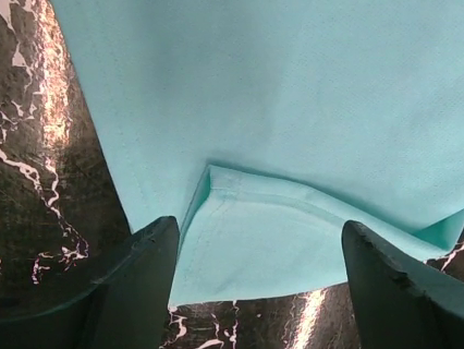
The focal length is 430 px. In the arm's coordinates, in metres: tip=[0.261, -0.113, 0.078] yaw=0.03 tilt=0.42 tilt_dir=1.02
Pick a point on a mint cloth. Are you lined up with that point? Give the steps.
Mint cloth: at (351, 50)
Where the gripper would land: (228, 144)
Error right in the image ≈ 0.058 m
Error up in the image ≈ 0.043 m
Image right, in the arm's axes = (cos(yaw), sin(yaw)) = (cos(0.03), sin(0.03)) = (1.000, 0.030)
Image up, in the arm's axes = (-sin(yaw), cos(yaw)) = (-0.030, 1.000)
Move = error right * image right + error up * image up = 0.058 * (1.000, 0.030) + 0.043 * (-0.030, 1.000) = (0.057, 0.045) m
Goal = tip + move = (0.261, -0.113) + (0.057, 0.045) = (0.318, -0.068) m
Length of the move = sqrt(0.057^2 + 0.045^2) = 0.073 m
Lined up (within 0.02 m)? 0.073 >= 0.02, so no
